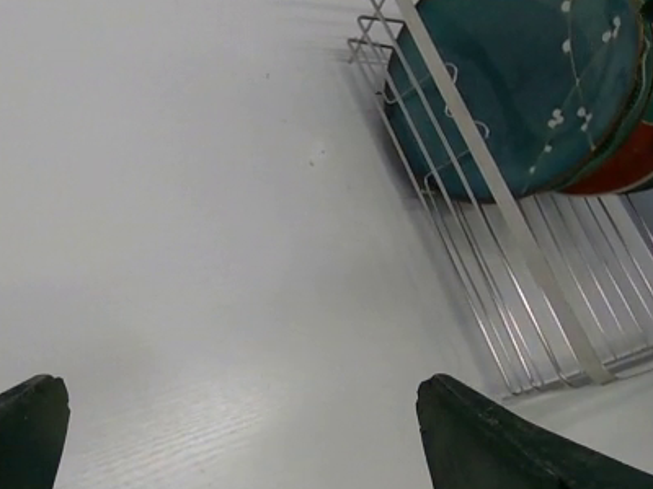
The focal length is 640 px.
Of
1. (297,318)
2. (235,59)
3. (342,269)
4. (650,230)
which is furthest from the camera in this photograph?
(650,230)

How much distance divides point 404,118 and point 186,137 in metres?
0.21

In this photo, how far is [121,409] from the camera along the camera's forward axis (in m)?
0.36

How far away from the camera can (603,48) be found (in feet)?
1.66

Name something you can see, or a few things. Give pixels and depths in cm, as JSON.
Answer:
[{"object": "rack", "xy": [590, 269], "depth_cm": 70.7}, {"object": "bare table", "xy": [242, 387], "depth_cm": 41.1}]

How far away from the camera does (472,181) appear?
1.828ft

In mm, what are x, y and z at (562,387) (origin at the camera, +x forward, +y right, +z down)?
(579, 210, 128)

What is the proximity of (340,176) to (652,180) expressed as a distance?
28.1 centimetres

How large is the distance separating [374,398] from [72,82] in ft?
1.04

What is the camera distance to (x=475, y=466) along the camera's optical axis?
11.0 cm

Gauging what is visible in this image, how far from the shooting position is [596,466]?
0.292ft

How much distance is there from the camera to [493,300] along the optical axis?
592 mm

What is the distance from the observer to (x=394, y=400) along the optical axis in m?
0.47

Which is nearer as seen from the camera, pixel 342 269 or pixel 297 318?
pixel 297 318

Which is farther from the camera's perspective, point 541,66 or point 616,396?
point 616,396

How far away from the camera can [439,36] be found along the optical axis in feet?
1.94

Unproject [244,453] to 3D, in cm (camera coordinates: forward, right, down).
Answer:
(38.7, -5.2, 13.2)

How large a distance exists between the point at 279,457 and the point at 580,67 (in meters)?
0.36
